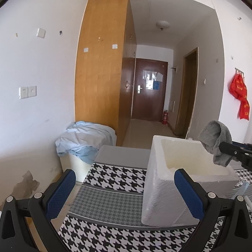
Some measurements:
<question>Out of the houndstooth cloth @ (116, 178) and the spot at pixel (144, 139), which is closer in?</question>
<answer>the houndstooth cloth @ (116, 178)</answer>
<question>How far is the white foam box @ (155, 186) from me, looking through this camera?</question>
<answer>6.5 in</answer>
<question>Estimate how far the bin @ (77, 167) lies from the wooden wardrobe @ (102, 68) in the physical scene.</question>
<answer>45.2 in</answer>
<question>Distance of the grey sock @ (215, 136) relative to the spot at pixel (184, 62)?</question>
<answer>114.6 in</answer>
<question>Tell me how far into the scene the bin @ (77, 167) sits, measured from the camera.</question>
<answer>44.0 in</answer>
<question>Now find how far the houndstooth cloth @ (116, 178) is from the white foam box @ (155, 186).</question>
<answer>9.1 in</answer>
